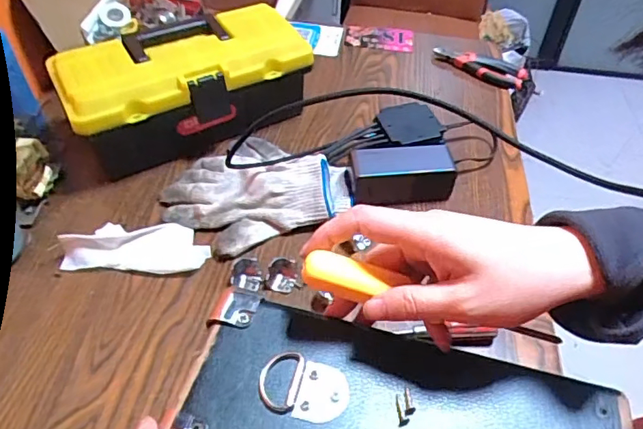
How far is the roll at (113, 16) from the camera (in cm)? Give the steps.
Endpoints: (98, 14), (131, 14)
Physical size ≈ 5.0 cm
Size in the image = 131 - 98 = 33 px
Focal length ≈ 520 px
Depth = focal length * physical size / size in the image = 520 * 5.0 / 33 = 78.8 cm
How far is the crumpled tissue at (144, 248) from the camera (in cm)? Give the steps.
Endpoints: (61, 247), (210, 250)
Physical size ≈ 16.1 cm
Size in the image = sqrt((210 - 61)^2 + (250 - 247)^2) = 149 px
Depth = focal length * physical size / size in the image = 520 * 16.1 / 149 = 56.2 cm
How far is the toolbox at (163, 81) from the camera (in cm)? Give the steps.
Endpoints: (69, 123), (310, 46)
Physical size ≈ 32.4 cm
Size in the image = sqrt((310 - 69)^2 + (123 - 46)^2) = 253 px
Depth = focal length * physical size / size in the image = 520 * 32.4 / 253 = 66.6 cm
